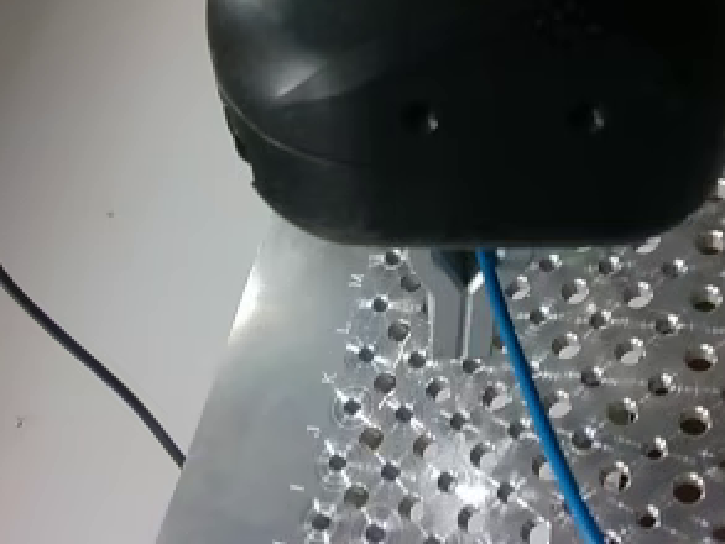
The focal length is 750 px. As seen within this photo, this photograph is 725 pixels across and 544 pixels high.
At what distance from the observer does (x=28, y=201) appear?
1536mm

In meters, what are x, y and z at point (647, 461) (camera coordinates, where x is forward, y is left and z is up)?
(0.215, -0.083, -0.055)

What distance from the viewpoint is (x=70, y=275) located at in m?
1.392

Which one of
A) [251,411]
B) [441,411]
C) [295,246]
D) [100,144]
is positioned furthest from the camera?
[100,144]

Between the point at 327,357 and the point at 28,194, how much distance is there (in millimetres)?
1439

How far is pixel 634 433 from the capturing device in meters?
0.220

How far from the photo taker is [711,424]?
0.213 meters

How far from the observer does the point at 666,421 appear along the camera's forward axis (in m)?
0.218

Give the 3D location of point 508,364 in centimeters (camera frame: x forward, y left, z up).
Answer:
(24.8, -4.9, -3.1)

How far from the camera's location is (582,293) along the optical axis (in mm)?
249

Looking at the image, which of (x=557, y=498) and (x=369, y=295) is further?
(x=369, y=295)

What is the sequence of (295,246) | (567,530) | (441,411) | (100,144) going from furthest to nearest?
(100,144) > (295,246) > (441,411) > (567,530)

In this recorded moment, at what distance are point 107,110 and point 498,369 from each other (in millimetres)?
1499

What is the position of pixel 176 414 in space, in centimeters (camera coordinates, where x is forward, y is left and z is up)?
(118.0, 28.7, -22.1)

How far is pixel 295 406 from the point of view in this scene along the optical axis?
27.2cm

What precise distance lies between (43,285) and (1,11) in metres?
0.923

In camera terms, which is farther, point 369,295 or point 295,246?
point 295,246

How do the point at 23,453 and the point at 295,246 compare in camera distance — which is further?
the point at 23,453

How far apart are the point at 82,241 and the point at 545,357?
1319 mm

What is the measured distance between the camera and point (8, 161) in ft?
5.336

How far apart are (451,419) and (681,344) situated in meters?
0.076

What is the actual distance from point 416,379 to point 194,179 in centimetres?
120.9

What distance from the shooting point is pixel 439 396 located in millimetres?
255
